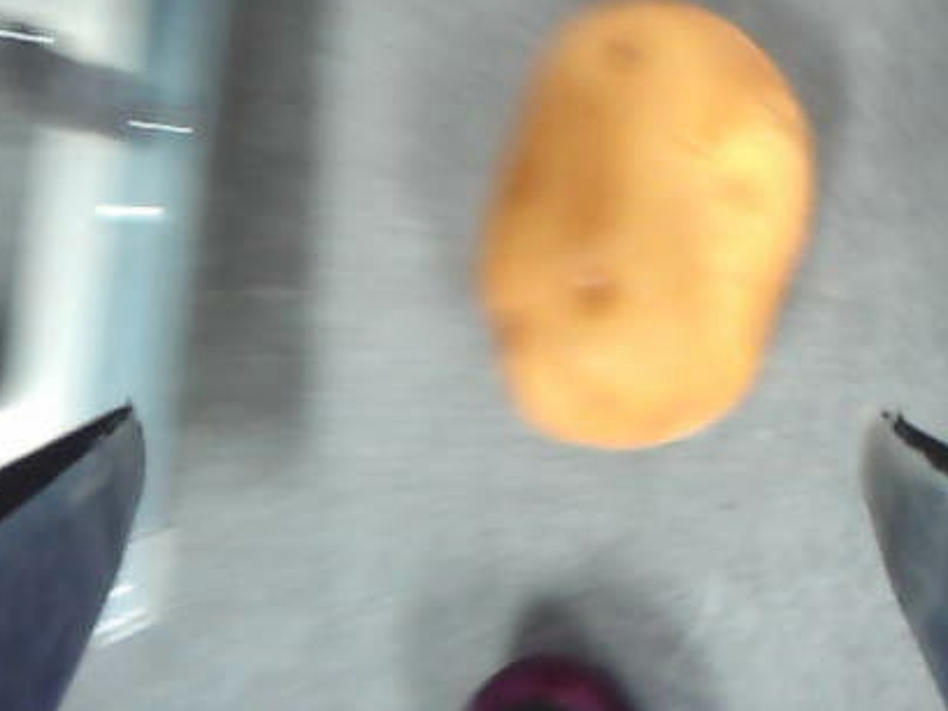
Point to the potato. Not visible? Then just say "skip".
644,224

